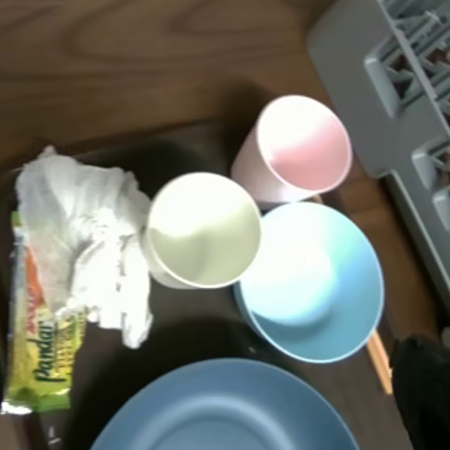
A grasp on the white cup at (x=201, y=235) requires a jaw opening of about 7.6 centimetres.
The camera sees the white cup at (x=201, y=235) at a depth of 31.5 centimetres.
Of the two, the light-blue bowl at (x=311, y=285) and the deep-blue plate, the one nearest the camera is the deep-blue plate.
